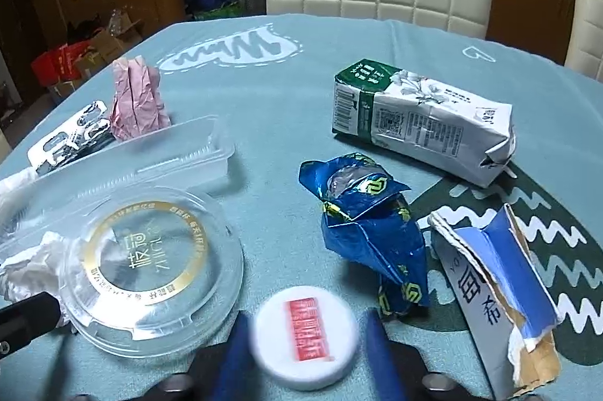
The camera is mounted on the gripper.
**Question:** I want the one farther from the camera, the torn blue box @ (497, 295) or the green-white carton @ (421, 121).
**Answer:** The green-white carton

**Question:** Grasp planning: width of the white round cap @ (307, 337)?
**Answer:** 3.8 centimetres

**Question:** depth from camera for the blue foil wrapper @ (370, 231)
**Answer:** 10.9 centimetres

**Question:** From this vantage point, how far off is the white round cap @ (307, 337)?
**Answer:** 11.4 centimetres

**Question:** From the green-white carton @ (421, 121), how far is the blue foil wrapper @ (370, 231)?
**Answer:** 8.8 centimetres

